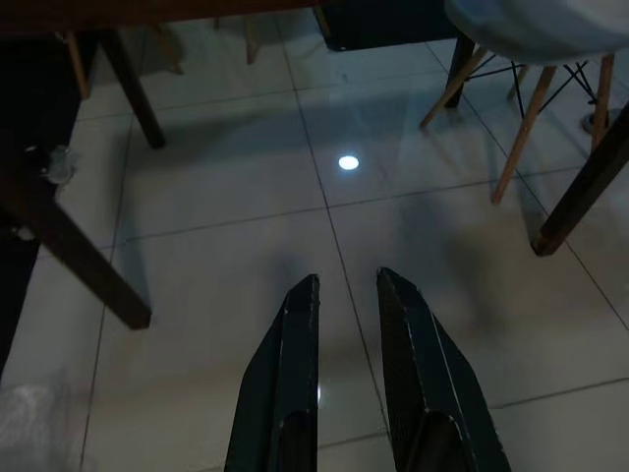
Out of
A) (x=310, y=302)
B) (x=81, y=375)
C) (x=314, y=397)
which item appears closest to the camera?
(x=314, y=397)

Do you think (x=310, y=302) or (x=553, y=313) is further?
(x=553, y=313)

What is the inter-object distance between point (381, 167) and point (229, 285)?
536mm

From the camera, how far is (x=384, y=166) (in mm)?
1128

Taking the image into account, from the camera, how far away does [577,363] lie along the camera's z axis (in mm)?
806

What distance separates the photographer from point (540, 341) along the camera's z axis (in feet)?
2.710

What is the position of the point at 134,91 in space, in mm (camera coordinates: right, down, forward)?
(-508, -396, 1102)

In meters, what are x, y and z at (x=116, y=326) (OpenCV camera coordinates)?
(-0.424, 0.193, 0.840)

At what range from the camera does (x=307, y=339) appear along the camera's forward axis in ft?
0.258

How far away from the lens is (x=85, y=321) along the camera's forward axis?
84.5 centimetres

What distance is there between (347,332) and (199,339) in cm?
30.5

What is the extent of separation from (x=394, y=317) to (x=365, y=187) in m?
1.003

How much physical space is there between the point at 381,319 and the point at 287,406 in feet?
0.125

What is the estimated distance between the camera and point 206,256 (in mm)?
936

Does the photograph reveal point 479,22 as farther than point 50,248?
Yes

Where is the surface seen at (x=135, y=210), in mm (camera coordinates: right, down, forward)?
(-467, -62, 1020)

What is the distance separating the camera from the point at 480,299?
2.864ft

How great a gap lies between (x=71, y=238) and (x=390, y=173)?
30.77 inches

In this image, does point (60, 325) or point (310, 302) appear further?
point (60, 325)

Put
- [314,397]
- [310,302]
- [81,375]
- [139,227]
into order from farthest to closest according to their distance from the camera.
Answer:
[139,227] → [81,375] → [310,302] → [314,397]

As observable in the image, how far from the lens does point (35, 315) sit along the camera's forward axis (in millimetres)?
852

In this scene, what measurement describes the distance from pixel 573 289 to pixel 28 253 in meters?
1.266

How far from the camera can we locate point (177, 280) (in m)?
0.897
